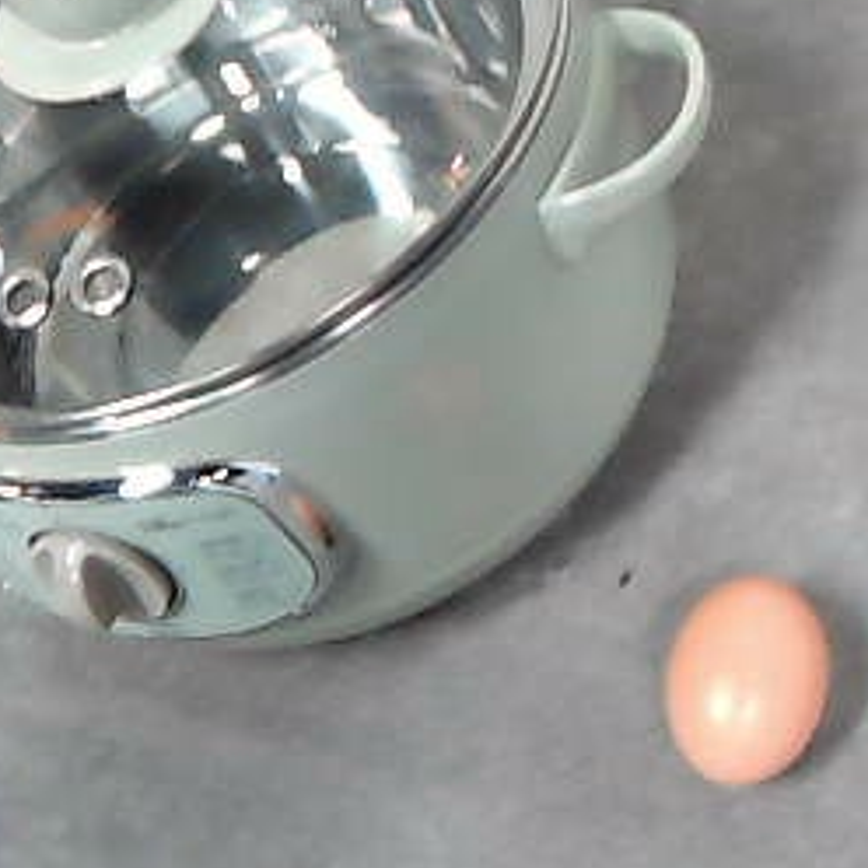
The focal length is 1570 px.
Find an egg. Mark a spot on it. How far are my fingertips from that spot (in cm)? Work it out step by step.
Where the fingertips would meet: pixel (562, 803), depth ~ 13.4 cm
Egg: pixel (743, 680), depth ~ 40.5 cm
Forward = object depth - fingertip depth = 40.5 - 13.4 = 27.1 cm
Right of the fingertips ~ 4.6 cm
Down from the fingertips ~ 2.1 cm
Straight-line distance = sqrt(forward**2 + right**2 + down**2) = sqrt(27.1**2 + 4.6**2 + 2.1**2) = 27.6 cm
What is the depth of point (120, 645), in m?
0.515
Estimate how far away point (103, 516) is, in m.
0.394
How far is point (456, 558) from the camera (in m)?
0.443
